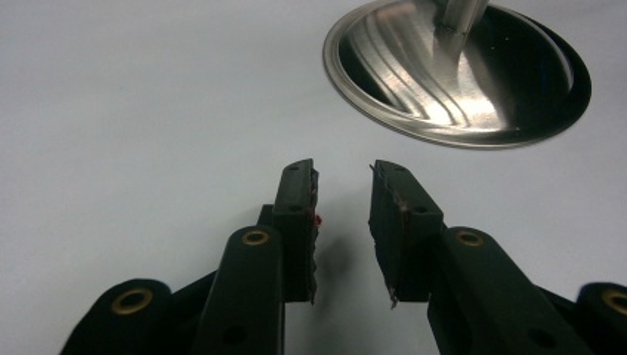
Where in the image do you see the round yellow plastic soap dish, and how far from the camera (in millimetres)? I can't see the round yellow plastic soap dish here.
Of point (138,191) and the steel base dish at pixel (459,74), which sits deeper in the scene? The steel base dish at pixel (459,74), it's more distant.
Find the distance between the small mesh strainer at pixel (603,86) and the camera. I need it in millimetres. The camera can't see the small mesh strainer from here.
